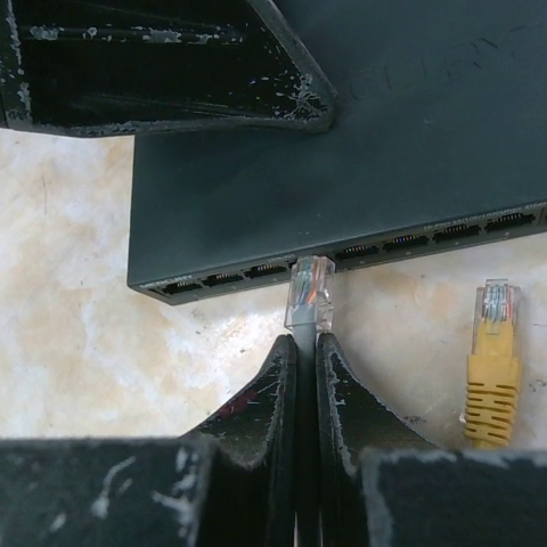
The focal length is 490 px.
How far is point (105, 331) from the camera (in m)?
0.178
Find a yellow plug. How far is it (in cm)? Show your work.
Position in the image: (494, 370)
Edges: (467, 362), (520, 364)
Size in pixels = √((520 - 467)² + (364 - 362)²) = 53 px
Actual size ≈ 1.3 cm
Depth = focal length · actual size / size in pixels = 490 · 1.3 / 53 = 12.0 cm
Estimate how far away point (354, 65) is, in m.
0.154
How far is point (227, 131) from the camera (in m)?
0.160
